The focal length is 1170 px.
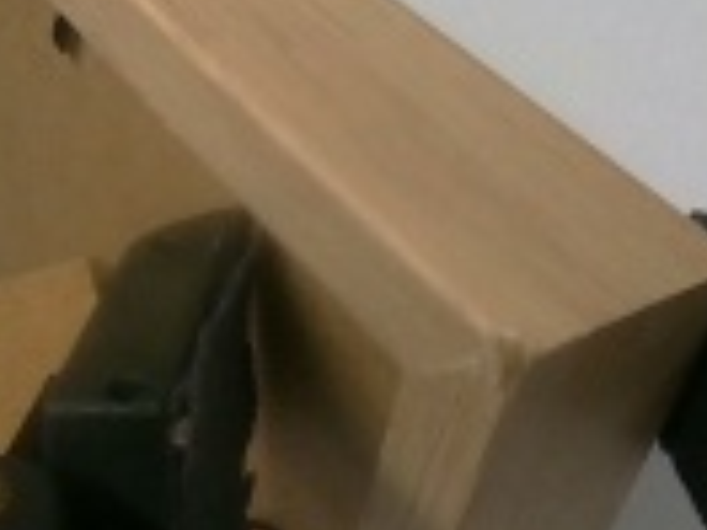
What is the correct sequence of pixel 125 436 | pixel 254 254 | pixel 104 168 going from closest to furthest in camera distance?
pixel 125 436, pixel 254 254, pixel 104 168

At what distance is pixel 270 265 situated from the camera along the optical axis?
92 millimetres

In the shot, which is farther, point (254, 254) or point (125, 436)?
point (254, 254)

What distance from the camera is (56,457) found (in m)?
0.071

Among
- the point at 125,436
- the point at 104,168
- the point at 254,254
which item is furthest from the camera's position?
the point at 104,168

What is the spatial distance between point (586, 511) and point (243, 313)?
0.031m

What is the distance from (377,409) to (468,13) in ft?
0.647

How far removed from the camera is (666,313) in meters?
0.081

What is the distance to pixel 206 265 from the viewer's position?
8.7cm

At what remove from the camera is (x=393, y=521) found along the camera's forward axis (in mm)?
82

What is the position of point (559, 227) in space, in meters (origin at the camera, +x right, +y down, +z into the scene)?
(0.015, -0.003, 0.083)

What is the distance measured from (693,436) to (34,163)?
0.089m

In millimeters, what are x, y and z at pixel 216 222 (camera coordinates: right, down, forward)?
(-11, -3, 93)

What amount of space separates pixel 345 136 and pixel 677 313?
27mm

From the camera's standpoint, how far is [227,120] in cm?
8.9

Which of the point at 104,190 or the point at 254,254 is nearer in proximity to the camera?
the point at 254,254

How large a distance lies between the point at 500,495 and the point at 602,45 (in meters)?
0.192

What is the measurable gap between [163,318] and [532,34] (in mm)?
197

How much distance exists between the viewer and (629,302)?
78 mm

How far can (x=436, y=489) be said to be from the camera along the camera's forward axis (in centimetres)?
7.8

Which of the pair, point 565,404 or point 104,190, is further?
point 104,190

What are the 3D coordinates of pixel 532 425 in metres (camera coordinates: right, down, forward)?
(0.012, 0.011, 0.077)

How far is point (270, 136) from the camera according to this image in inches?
3.37
